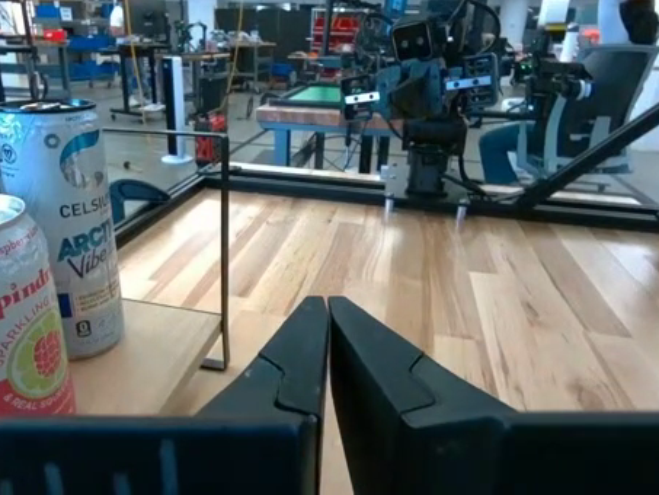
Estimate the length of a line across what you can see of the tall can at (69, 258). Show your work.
True span: about 15.7 cm
Endpoints: (42, 102), (86, 356)
Span in pixels = sqrt((86 - 42)^2 + (356 - 102)^2) = 258 px
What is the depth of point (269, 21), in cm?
443.8
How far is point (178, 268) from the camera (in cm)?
53.0
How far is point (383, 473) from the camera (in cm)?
6.7
